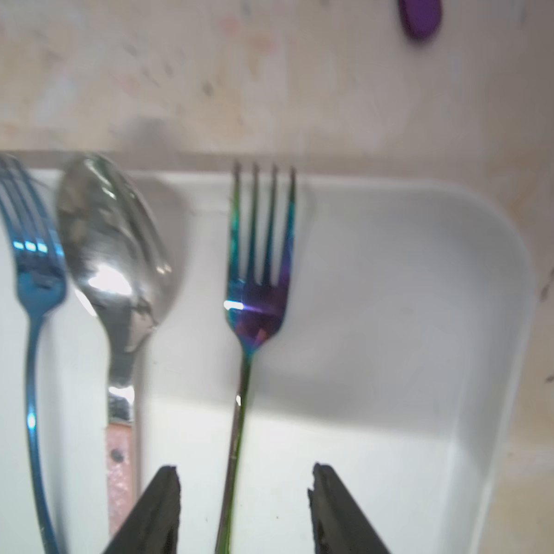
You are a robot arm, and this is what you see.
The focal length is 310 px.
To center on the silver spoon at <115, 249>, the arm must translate left.
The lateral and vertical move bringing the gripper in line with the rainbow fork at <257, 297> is 0.2 centimeters right and 3.5 centimeters up.
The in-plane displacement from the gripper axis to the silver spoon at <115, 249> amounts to 4.6 centimeters left and 5.1 centimeters up.
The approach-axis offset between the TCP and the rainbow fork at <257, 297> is 3.3 centimeters.
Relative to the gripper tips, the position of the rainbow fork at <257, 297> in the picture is higher.
